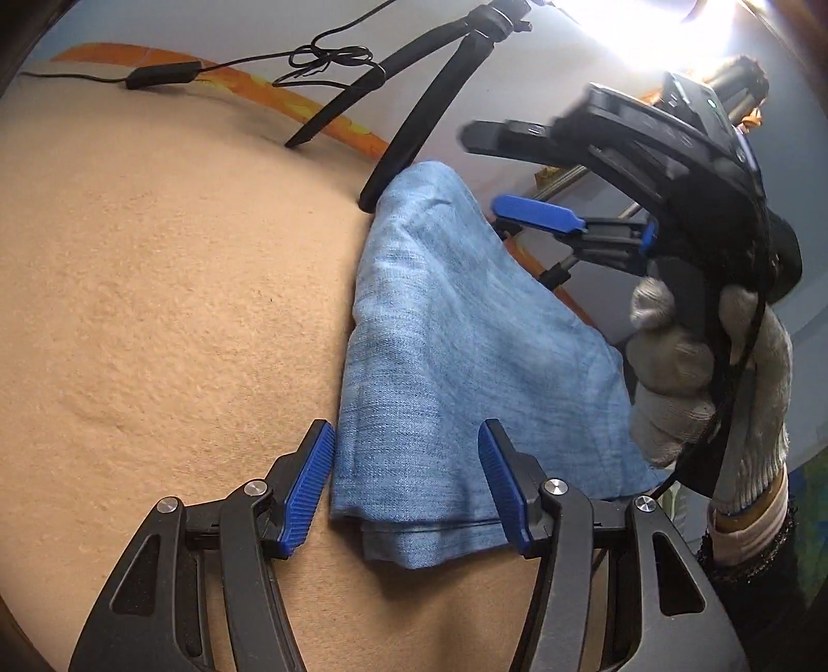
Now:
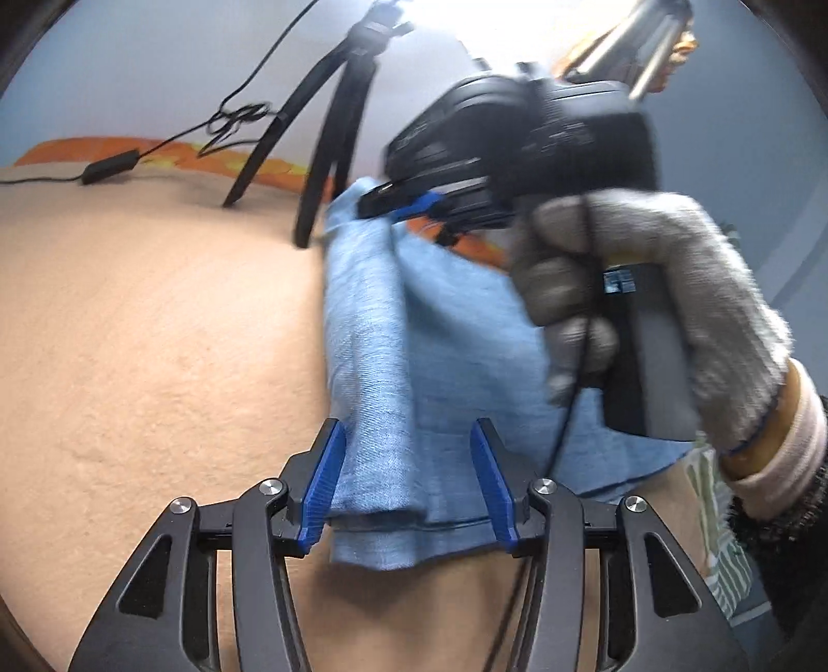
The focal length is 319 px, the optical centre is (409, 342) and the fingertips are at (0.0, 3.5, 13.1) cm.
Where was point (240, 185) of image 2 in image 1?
[310, 127]
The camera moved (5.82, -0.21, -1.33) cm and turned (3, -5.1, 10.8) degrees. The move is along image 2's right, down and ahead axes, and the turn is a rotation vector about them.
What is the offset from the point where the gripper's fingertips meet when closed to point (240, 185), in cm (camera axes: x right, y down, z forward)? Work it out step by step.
In image 1: (310, 127)
Lens distortion: too large to triangulate
Depth by eye ≈ 21.3 cm
Right of the camera ≈ -14.1 cm
Down from the camera ≈ -13.0 cm
From the fingertips = (right, down, depth) - fingertips = (-14.1, -13.0, 21.3) - (0.0, 3.5, 13.1) = (-14.1, -16.5, 8.2) cm
Between the fingers? no
